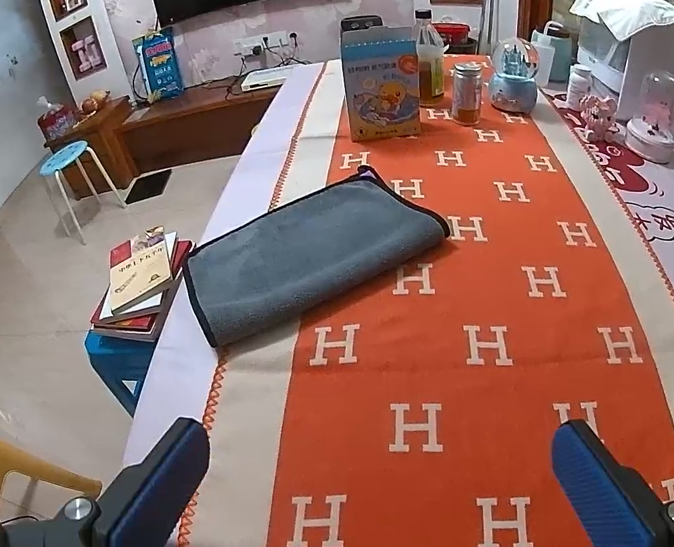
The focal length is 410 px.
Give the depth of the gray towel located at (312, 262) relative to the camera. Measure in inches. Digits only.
18.6
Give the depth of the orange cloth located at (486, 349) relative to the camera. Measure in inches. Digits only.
14.8
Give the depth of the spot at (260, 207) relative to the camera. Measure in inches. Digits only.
23.4
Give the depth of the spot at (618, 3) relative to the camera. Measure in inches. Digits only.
21.6
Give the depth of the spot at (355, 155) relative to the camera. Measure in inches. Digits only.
26.0
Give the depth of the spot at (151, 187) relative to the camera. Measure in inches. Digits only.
89.0
